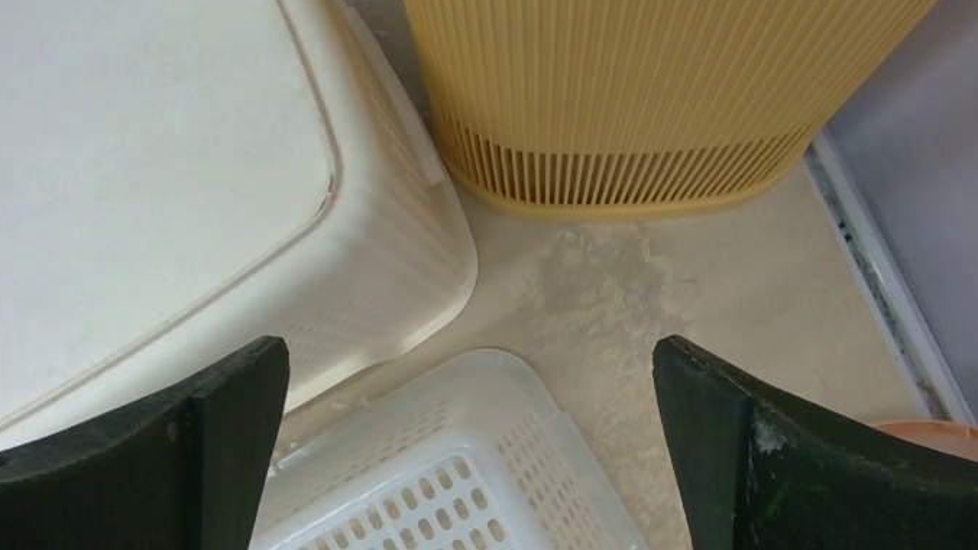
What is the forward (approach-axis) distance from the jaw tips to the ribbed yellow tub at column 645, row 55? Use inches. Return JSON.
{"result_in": 5.0}
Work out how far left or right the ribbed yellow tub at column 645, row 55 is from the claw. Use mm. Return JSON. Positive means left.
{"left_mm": -64}
